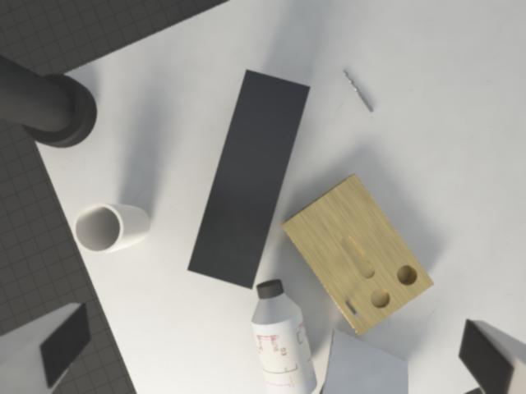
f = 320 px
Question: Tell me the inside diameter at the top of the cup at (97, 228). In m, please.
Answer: 0.046 m

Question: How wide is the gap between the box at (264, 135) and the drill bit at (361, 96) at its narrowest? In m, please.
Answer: 0.069 m

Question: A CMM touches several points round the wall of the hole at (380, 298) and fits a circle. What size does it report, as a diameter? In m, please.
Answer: 0.022 m

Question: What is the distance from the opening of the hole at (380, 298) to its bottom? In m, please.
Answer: 0.009 m

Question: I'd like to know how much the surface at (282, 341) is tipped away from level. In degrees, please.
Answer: 4°

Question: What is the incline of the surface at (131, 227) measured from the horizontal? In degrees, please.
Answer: 89°

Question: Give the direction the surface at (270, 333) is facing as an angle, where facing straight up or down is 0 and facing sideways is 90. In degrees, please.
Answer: 17°

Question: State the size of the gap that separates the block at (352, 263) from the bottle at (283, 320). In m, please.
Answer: 0.036 m

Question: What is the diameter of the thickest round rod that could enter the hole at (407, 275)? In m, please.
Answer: 0.023 m

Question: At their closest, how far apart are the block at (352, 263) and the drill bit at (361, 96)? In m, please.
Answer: 0.082 m

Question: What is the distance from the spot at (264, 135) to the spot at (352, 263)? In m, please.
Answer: 0.179 m

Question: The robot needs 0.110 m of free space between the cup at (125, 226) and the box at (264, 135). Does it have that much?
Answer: no

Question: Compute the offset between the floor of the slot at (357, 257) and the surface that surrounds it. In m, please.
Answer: 0.004 m

